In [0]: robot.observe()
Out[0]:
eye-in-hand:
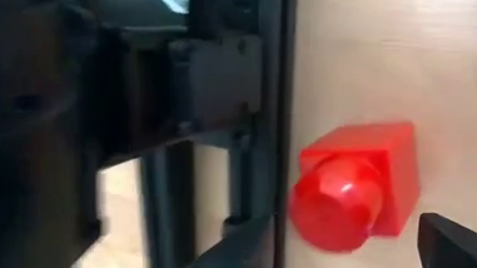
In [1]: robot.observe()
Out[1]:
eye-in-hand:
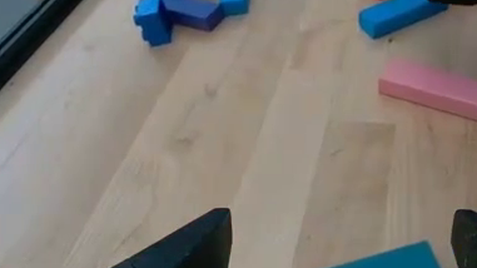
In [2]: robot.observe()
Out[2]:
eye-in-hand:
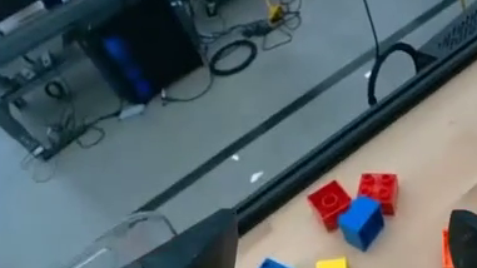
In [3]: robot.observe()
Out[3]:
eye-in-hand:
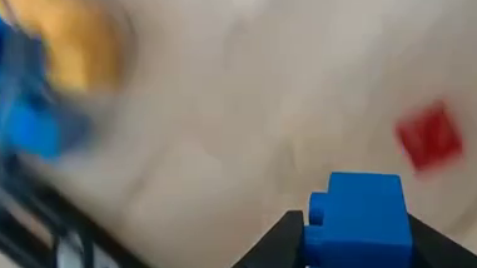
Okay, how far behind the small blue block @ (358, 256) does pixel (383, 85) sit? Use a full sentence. From the viewpoint, pixel (383, 85) is farther than the small blue block @ (358, 256) by approximately 0.167 meters.
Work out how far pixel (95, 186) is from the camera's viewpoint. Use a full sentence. Measured from the camera, pixel (95, 186) is 0.356 meters away.
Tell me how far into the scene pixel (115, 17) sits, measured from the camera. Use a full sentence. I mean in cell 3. The distance from the camera to pixel (115, 17) comes out to 0.312 meters.
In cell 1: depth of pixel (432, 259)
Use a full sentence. Pixel (432, 259) is at a depth of 0.190 meters.
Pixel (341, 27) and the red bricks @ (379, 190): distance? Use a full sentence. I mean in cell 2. The real-world distance between pixel (341, 27) and the red bricks @ (379, 190) is approximately 2.059 meters.
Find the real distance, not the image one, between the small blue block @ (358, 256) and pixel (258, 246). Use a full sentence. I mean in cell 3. The direct distance between the small blue block @ (358, 256) and pixel (258, 246) works out to 0.021 meters.
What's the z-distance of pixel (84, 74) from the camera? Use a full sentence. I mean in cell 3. From the lens, pixel (84, 74) is about 0.284 meters away.
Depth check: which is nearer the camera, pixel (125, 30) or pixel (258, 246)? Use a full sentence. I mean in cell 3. The nearer to the camera, of pixel (125, 30) and pixel (258, 246), is pixel (258, 246).
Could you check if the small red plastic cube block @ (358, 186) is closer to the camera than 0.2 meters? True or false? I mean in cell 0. true
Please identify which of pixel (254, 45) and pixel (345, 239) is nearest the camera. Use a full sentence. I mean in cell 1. Of pixel (254, 45) and pixel (345, 239), the lower depth value goes to pixel (345, 239).
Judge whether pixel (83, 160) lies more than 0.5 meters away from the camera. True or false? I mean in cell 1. false
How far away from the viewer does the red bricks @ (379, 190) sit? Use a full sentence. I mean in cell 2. The distance from the camera to the red bricks @ (379, 190) comes out to 0.329 meters.
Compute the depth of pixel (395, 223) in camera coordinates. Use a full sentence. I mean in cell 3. In camera coordinates, pixel (395, 223) has a depth of 0.087 meters.
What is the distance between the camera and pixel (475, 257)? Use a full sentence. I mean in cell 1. The distance from the camera to pixel (475, 257) is 0.085 meters.
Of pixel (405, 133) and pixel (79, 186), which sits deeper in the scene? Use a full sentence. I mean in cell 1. When pixel (405, 133) and pixel (79, 186) are compared by camera distance, the farther is pixel (79, 186).
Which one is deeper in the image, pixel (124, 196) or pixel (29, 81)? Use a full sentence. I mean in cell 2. Seen from the camera, of pixel (29, 81) and pixel (124, 196) the further one is pixel (29, 81).
